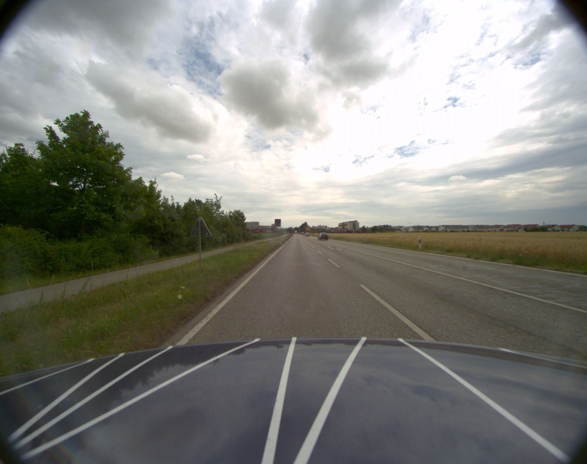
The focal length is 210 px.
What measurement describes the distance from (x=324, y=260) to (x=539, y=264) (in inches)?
345

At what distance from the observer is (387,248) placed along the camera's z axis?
1858 cm

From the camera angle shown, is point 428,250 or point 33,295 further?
point 428,250

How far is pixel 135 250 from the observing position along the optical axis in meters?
12.2

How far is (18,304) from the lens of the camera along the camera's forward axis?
212 inches

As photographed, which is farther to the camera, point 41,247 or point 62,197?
point 62,197

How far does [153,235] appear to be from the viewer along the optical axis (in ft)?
51.3

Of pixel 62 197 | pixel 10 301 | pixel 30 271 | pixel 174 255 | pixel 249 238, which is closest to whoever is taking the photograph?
pixel 10 301

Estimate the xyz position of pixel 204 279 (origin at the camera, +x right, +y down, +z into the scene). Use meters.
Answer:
(-2.97, 1.47, 6.80)

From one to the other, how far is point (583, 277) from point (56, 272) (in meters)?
18.9

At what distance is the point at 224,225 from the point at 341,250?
64.7 ft

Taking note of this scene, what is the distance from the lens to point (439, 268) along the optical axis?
864cm

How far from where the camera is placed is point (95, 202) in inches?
426

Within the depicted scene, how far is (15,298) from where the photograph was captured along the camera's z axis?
5967 mm

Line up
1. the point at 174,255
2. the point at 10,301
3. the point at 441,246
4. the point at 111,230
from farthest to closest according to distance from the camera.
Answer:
the point at 174,255 > the point at 441,246 > the point at 111,230 > the point at 10,301

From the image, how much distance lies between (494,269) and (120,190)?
59.0 feet

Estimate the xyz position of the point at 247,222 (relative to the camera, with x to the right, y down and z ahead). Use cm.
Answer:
(-1010, -245, 4436)

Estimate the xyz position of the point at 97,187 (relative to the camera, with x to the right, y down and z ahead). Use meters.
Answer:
(-10.68, -2.56, 11.19)

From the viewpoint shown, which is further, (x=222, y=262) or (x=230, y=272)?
(x=222, y=262)

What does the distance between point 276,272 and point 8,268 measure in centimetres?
918

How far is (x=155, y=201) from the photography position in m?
17.0

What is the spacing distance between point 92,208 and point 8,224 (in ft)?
15.9

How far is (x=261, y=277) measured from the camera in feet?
25.5
